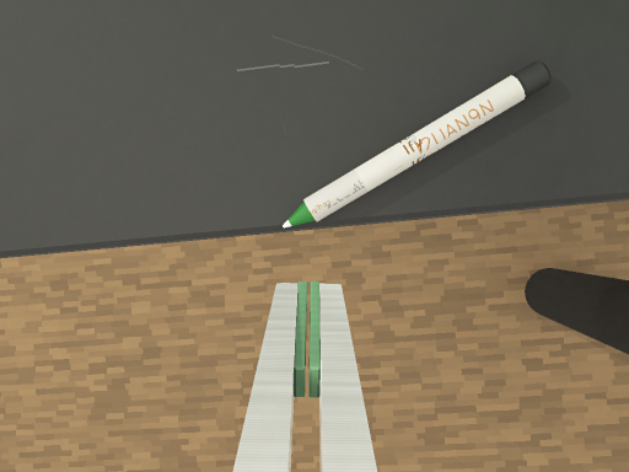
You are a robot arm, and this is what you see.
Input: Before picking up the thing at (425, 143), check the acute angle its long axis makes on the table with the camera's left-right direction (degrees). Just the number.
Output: 30
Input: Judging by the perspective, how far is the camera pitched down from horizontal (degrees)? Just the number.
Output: 84
